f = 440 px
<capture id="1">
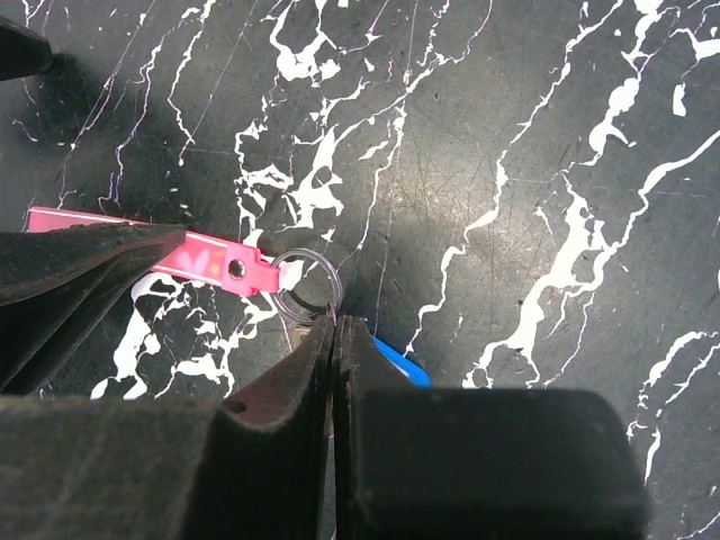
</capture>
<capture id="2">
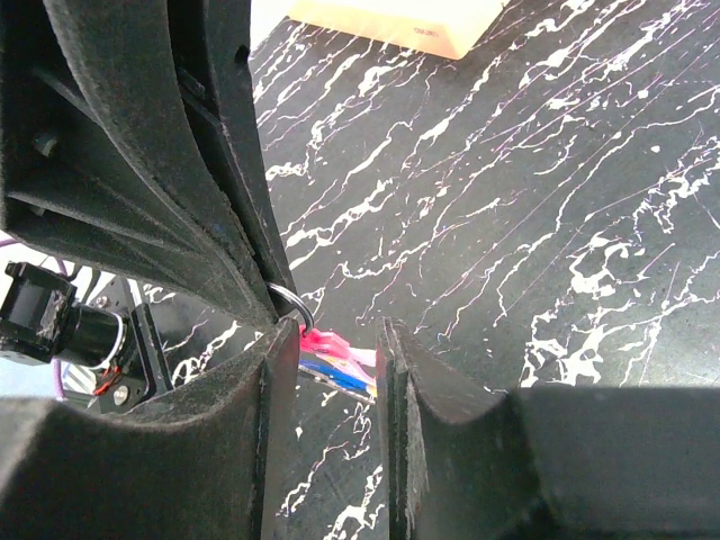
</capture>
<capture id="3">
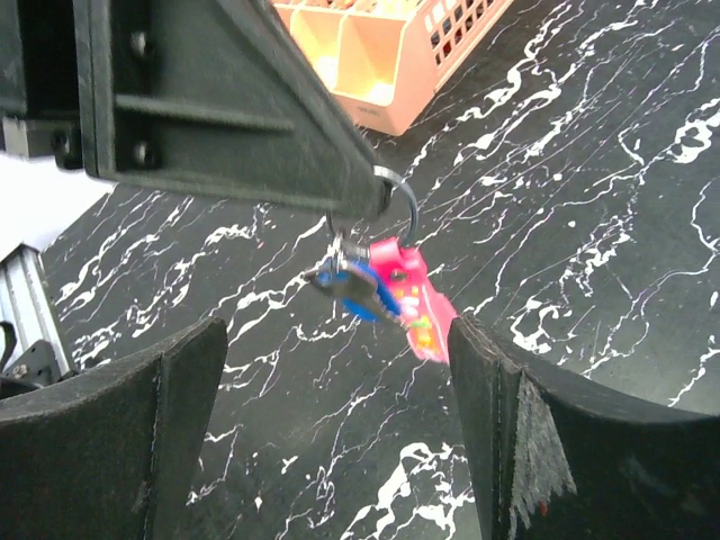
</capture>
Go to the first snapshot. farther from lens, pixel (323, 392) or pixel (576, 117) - pixel (576, 117)
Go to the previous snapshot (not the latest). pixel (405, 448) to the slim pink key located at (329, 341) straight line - 0.086 metres
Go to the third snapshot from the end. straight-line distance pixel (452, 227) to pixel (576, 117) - 0.061 metres
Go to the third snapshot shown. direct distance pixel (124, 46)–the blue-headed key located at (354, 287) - 0.095 metres
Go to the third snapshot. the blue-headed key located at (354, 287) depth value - 0.149 metres
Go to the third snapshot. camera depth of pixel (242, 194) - 0.136 metres
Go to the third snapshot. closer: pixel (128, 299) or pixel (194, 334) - pixel (194, 334)
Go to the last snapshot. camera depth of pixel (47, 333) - 0.521 metres
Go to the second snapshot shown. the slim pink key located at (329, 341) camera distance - 0.165 metres
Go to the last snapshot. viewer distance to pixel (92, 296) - 0.522 metres
